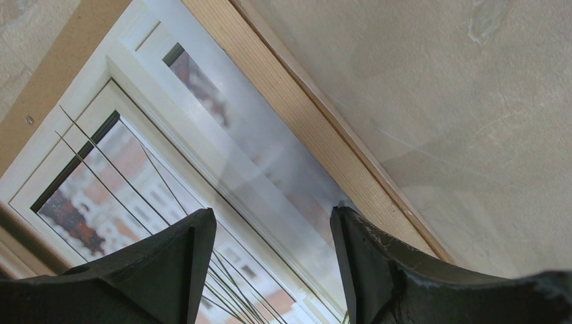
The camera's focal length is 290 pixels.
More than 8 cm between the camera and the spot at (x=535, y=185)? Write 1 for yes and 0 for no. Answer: 1
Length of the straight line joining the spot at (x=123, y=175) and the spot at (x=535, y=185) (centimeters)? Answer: Around 21.4 cm
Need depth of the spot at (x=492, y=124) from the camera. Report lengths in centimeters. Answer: Around 12.8 cm
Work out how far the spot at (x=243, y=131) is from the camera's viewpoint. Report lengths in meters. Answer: Around 0.144 m
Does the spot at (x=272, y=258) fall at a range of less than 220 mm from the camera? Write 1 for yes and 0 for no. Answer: 1
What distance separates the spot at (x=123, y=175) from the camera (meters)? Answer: Around 0.167 m
